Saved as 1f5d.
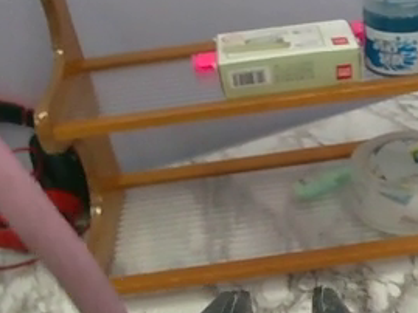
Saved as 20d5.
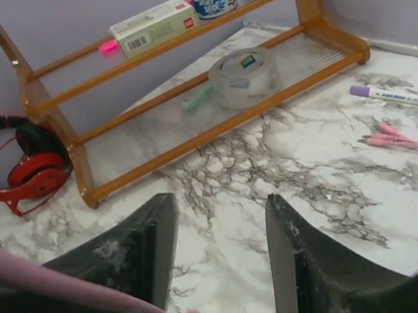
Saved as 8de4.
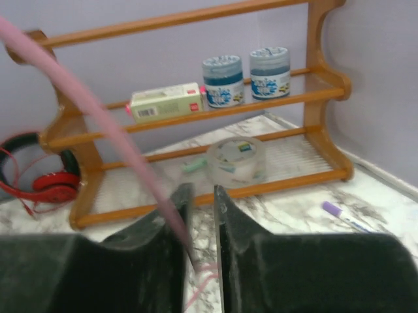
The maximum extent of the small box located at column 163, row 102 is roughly 113 mm.
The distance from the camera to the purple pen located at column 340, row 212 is 387 mm.
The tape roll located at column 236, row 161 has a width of 105 mm.
